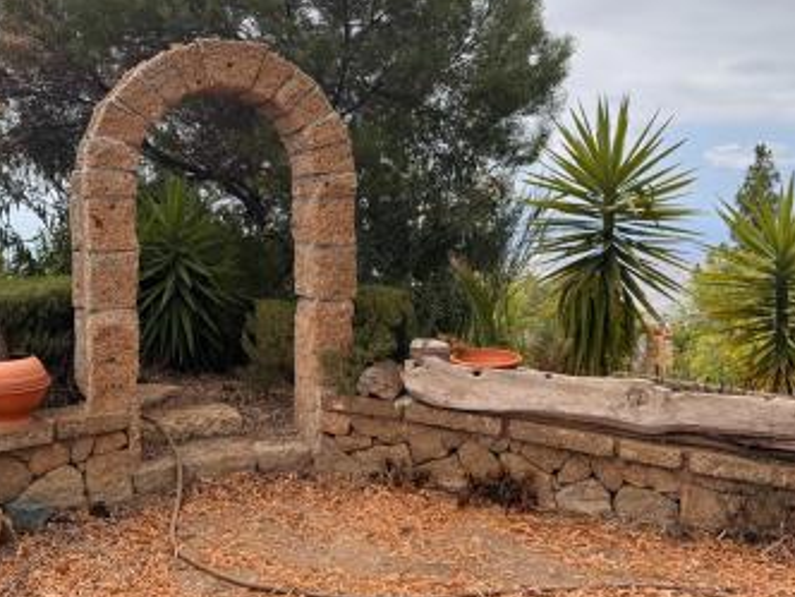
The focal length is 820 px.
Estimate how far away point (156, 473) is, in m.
5.648
